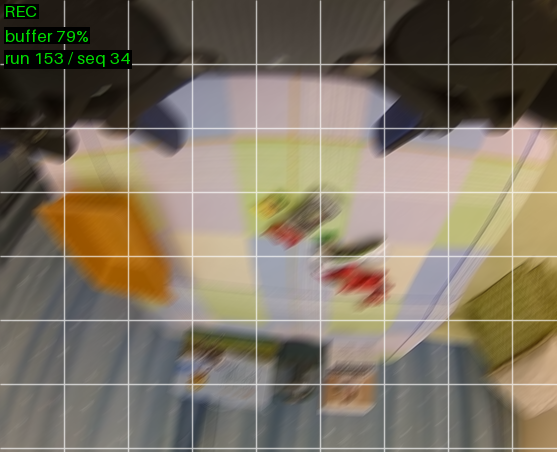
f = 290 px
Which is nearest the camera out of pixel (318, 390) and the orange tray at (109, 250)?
orange tray at (109, 250)
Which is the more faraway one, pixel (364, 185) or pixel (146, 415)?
pixel (146, 415)
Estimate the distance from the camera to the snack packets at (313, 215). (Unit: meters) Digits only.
0.381
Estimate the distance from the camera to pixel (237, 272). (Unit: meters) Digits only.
0.551
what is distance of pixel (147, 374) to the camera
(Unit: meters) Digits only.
0.866
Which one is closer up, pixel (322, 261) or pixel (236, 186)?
pixel (236, 186)
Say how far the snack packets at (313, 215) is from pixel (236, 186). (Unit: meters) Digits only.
0.110
